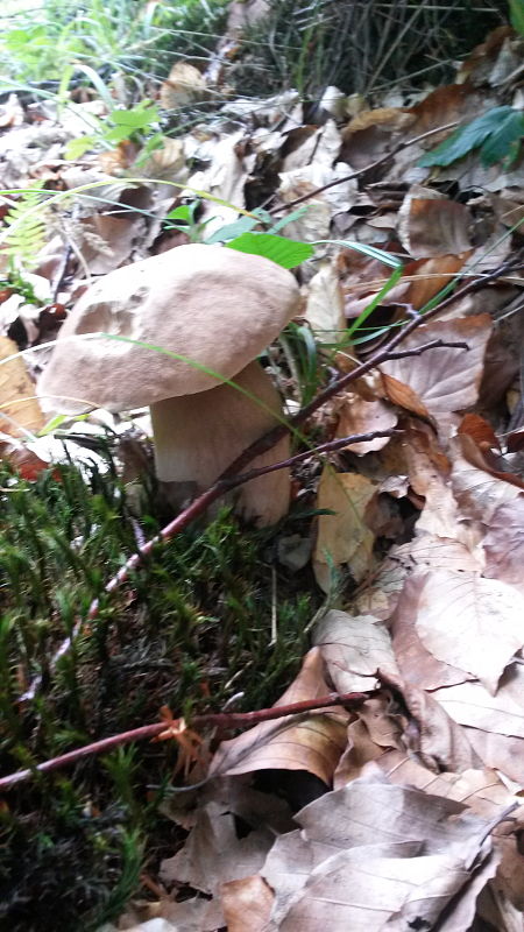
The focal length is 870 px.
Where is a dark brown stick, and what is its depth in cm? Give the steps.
Position in the image: (362, 169)
Endpoints: (271, 216), (455, 120)
Apparent span = sqrt((455 - 271)**2 + (216 - 120)**2) = 208 px
True span ~ 15.8 cm
Depth = focal length * true span / apparent span = 870 * 15.8 / 208 = 66.1 cm
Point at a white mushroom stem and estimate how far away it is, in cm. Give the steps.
Position in the image: (222, 439)
Endpoints: (167, 399), (288, 494)
Apparent span = sqrt((288 - 167)**2 + (494 - 399)**2) = 154 px
True span ~ 7.5 cm
Depth = focal length * true span / apparent span = 870 * 7.5 / 154 = 42.4 cm
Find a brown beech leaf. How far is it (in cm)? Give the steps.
Position in the image: (290, 734)
Endpoints: (210, 775), (342, 710)
Apparent span = sqrt((342 - 210)**2 + (775 - 710)**2) = 147 px
True span ~ 5.8 cm
Depth = focal length * true span / apparent span = 870 * 5.8 / 147 = 34.3 cm
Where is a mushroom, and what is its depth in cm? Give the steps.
Position in the image: (190, 382)
Endpoints: (118, 270), (285, 510)
Apparent span = sqrt((285 - 118)**2 + (510 - 270)**2) = 292 px
True span ~ 12.9 cm
Depth = focal length * true span / apparent span = 870 * 12.9 / 292 = 38.4 cm
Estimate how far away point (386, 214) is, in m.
0.63
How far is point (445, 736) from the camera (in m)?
0.34
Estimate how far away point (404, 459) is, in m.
0.47
